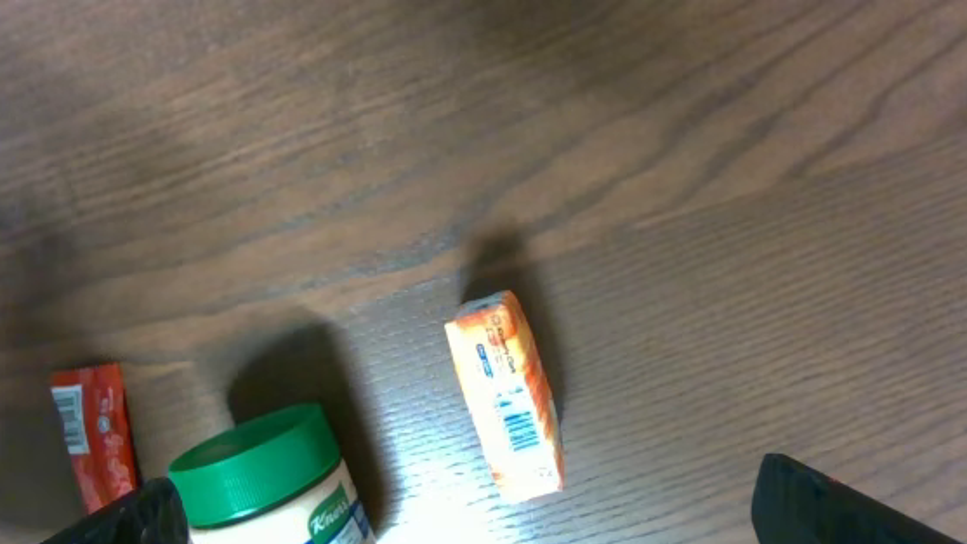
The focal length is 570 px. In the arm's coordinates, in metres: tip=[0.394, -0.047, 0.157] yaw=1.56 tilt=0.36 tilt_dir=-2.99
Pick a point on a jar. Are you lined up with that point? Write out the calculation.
Jar: pixel (280, 530)
Spot straight below the gripper: (474, 382)
Offset right in the image ≈ -0.071 m
Offset up in the image ≈ -0.055 m
Image right, in the arm's axes = (cos(yaw), sin(yaw)) = (cos(1.56), sin(1.56)) = (0.011, 1.000)
Image up, in the arm's axes = (-sin(yaw), cos(yaw)) = (-1.000, 0.011)
Move = offset right * image right + offset up * image up = -0.071 * (0.011, 1.000) + (-0.055) * (-1.000, 0.011) = (0.054, -0.072) m
New position = tip + move = (0.394, -0.047) + (0.054, -0.072) = (0.448, -0.119) m
Length of the move = sqrt(0.054^2 + (-0.072)^2) = 0.090 m
Lined up (within 0.02 m)? 0.090 >= 0.02, so no
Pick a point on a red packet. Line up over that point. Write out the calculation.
Red packet: pixel (87, 390)
Spot straight below the gripper: (474, 382)
Offset right in the image ≈ -0.186 m
Offset up in the image ≈ -0.016 m
Image right, in the arm's axes = (cos(yaw), sin(yaw)) = (cos(1.56), sin(1.56)) = (0.011, 1.000)
Image up, in the arm's axes = (-sin(yaw), cos(yaw)) = (-1.000, 0.011)
Move = offset right * image right + offset up * image up = -0.186 * (0.011, 1.000) + (-0.016) * (-1.000, 0.011) = (0.014, -0.186) m
New position = tip + move = (0.394, -0.047) + (0.014, -0.186) = (0.408, -0.233) m
Length of the move = sqrt(0.014^2 + (-0.186)^2) = 0.187 m
Lined up to begin with (within 0.02 m)? 0.187 >= 0.02, so no
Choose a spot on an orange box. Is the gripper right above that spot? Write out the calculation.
Orange box: pixel (507, 393)
Spot straight below the gripper: (474, 382)
Offset right in the image ≈ 0.012 m
Offset up in the image ≈ -0.004 m
Image right, in the arm's axes = (cos(yaw), sin(yaw)) = (cos(1.56), sin(1.56)) = (0.011, 1.000)
Image up, in the arm's axes = (-sin(yaw), cos(yaw)) = (-1.000, 0.011)
Move = offset right * image right + offset up * image up = 0.012 * (0.011, 1.000) + (-0.004) * (-1.000, 0.011) = (0.004, 0.012) m
New position = tip + move = (0.394, -0.047) + (0.004, 0.012) = (0.398, -0.035) m
Length of the move = sqrt(0.004^2 + 0.012^2) = 0.013 m
Lined up (within 0.02 m)? 0.013 < 0.02, so yes
